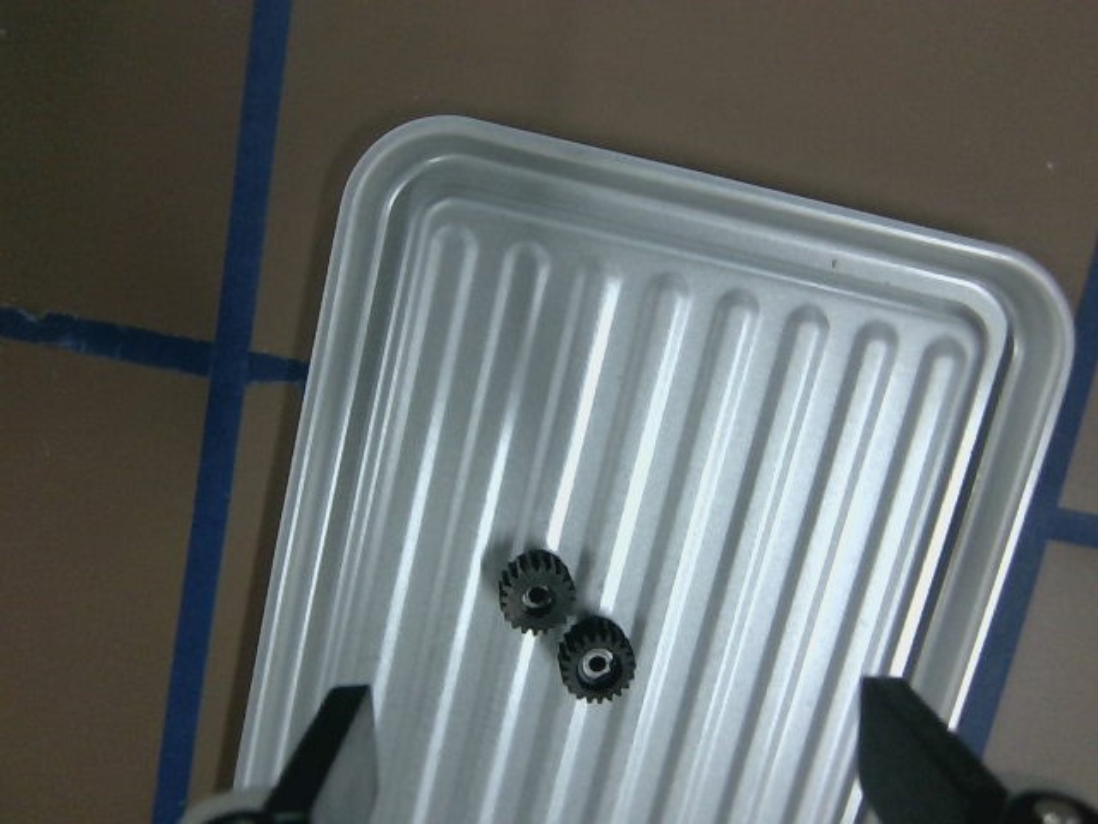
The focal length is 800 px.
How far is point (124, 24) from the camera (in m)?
0.208
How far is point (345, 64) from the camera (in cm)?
21.1
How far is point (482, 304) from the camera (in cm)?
22.1
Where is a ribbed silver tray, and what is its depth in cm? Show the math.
Position in the image: (431, 344)
Opposite edges: (293, 460), (985, 633)
Size in the image = √((985 − 293)² + (633 − 460)²) = 713 px
True size ≈ 20.5 cm
Depth = focal length × true size / size in the image = 800 × 20.5 / 713 = 23.0 cm
